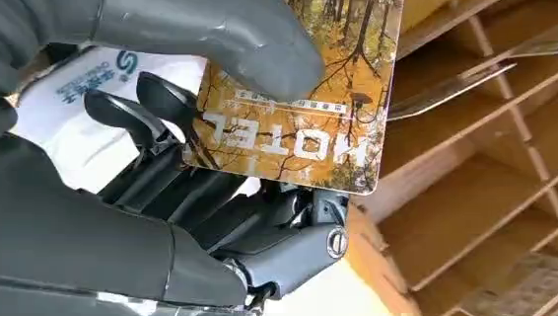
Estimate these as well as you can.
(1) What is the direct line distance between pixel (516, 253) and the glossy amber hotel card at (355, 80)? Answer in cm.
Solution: approximately 17.0 cm
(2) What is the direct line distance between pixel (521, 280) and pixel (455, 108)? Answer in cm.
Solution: approximately 9.9 cm
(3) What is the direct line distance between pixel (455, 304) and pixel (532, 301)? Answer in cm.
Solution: approximately 3.8 cm
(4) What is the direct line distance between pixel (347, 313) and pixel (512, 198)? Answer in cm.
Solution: approximately 20.8 cm
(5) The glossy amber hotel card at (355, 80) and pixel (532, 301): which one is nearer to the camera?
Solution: the glossy amber hotel card at (355, 80)
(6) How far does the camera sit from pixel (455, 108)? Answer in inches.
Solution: approximately 9.5 in
